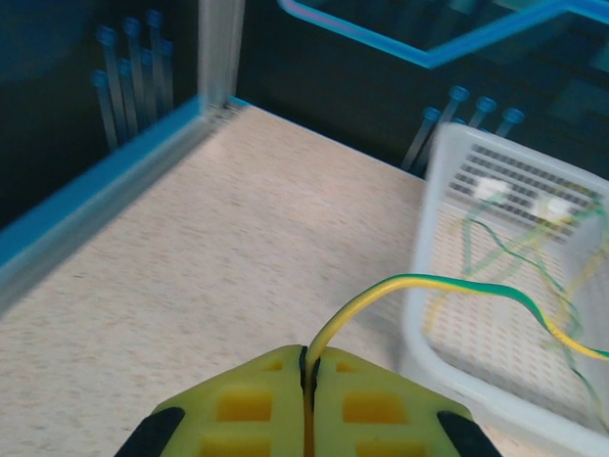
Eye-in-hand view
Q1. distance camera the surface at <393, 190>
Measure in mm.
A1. 526 mm.

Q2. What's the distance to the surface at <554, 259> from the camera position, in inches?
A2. 19.4 in.

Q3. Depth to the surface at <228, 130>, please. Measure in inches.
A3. 21.1 in.

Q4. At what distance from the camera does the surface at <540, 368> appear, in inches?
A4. 14.8 in.

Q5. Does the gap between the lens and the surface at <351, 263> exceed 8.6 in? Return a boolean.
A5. True

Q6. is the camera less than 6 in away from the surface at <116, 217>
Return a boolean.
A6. False

